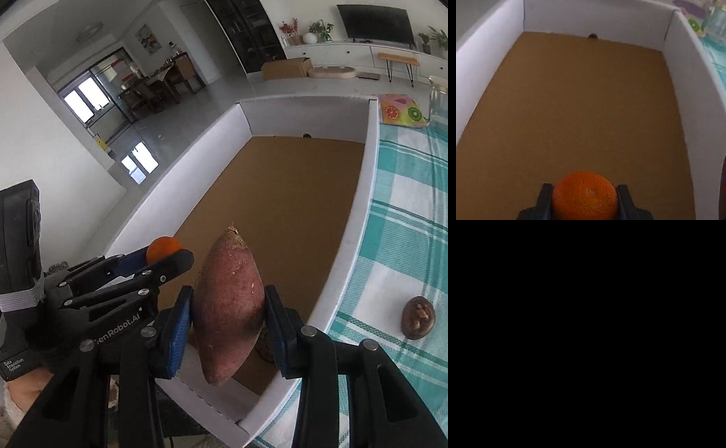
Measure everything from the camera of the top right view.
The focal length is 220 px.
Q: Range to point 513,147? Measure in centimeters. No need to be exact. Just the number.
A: 24
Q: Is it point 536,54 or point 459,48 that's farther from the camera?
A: point 536,54
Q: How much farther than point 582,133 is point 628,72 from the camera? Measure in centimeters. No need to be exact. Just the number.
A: 9
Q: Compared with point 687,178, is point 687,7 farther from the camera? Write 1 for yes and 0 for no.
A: 1
